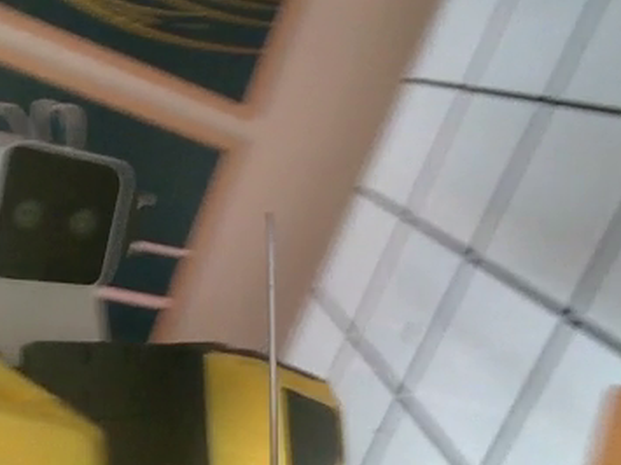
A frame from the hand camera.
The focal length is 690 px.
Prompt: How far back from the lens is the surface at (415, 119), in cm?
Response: I'd estimate 56.5 centimetres.

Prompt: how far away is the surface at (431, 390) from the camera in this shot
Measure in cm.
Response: Roughly 42.1 centimetres.

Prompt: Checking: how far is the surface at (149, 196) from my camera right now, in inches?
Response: 25.1 inches from the camera.

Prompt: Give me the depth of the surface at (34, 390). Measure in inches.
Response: Its depth is about 5.9 inches.

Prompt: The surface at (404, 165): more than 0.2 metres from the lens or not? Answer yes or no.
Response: Yes.

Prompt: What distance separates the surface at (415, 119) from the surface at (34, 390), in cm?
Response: Roughly 45.7 centimetres in a straight line.

